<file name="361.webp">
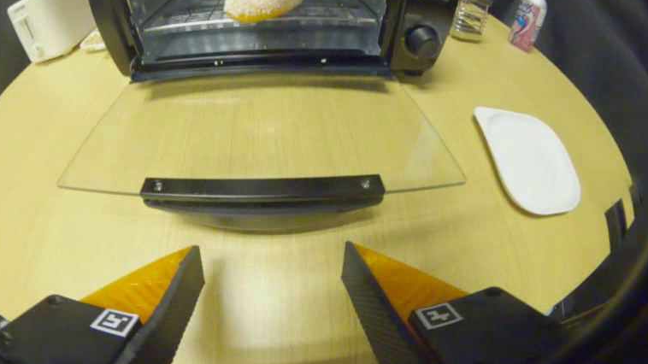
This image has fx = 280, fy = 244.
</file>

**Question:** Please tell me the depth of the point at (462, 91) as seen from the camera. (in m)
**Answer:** 0.290

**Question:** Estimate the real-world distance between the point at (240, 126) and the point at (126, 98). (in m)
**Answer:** 0.146

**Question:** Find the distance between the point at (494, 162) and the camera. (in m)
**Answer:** 0.232

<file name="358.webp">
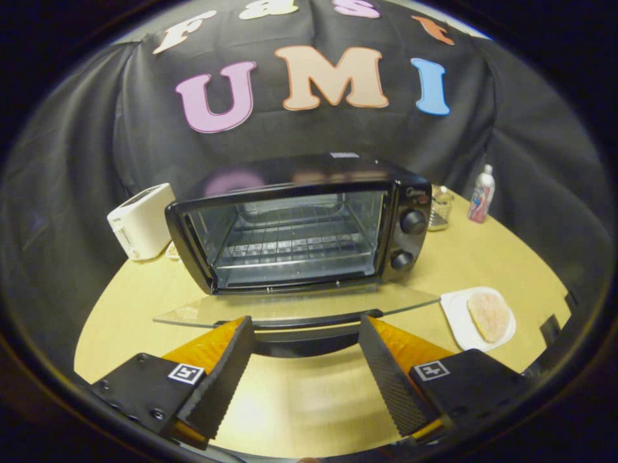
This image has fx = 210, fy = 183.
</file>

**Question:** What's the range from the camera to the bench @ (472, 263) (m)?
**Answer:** 0.327

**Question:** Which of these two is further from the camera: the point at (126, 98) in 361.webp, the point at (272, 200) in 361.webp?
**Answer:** point at (126, 98) in 361.webp

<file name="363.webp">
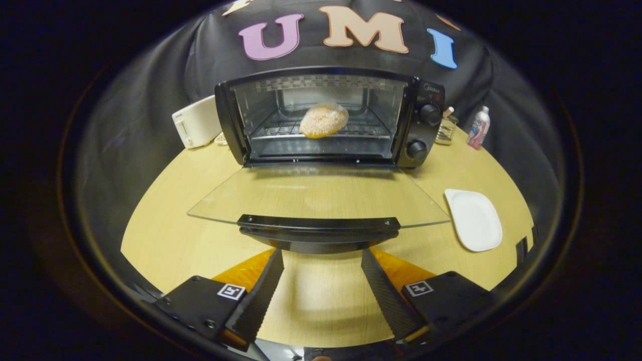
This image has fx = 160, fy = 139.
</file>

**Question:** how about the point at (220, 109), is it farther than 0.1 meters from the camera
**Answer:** yes

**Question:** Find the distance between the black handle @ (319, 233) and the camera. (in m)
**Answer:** 0.124

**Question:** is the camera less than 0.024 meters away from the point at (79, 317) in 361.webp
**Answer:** no

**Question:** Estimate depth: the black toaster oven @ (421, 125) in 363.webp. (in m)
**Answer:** 0.196

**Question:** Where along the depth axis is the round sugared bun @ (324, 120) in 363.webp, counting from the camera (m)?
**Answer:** 0.196

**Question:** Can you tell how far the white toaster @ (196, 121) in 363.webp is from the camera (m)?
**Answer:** 0.317

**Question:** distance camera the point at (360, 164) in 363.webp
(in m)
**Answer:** 0.252

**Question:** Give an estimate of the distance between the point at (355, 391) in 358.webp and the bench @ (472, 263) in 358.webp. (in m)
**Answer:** 0.349

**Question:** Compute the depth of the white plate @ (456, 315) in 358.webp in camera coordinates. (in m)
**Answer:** 0.227

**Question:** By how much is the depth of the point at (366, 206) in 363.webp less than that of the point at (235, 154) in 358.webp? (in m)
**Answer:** 0.416

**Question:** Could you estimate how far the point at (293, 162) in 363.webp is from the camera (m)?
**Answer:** 0.253

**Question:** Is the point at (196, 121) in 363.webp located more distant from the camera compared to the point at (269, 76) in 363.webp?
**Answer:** yes

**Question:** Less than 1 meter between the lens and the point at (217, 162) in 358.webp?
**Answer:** yes

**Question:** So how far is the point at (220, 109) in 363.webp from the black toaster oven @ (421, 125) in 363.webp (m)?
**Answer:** 0.296

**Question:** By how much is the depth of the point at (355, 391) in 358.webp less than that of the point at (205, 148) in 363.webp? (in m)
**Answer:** 0.216

